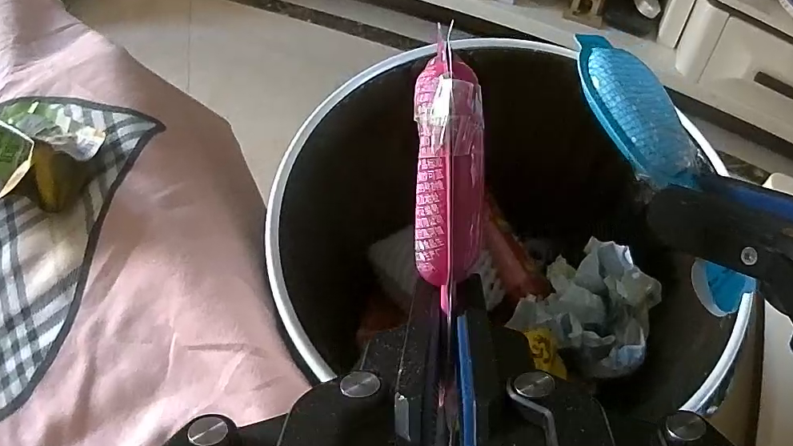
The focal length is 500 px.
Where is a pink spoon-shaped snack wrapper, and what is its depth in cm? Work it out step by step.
Position in the image: (449, 183)
Edge pixels: (416, 173), (483, 173)
Span in pixels = 483 − 416 = 67 px
Actual span ≈ 1.5 cm
Distance from the camera = focal length × actual span ÷ span in pixels = 500 × 1.5 ÷ 67 = 11.2 cm
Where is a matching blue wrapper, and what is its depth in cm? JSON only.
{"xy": [633, 119], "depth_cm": 14.5}
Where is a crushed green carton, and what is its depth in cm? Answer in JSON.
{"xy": [17, 151], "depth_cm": 18.1}
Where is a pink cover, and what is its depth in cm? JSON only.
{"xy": [161, 263], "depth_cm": 17.9}
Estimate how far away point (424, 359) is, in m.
0.086
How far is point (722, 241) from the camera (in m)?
0.120
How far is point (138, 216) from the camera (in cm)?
19.1
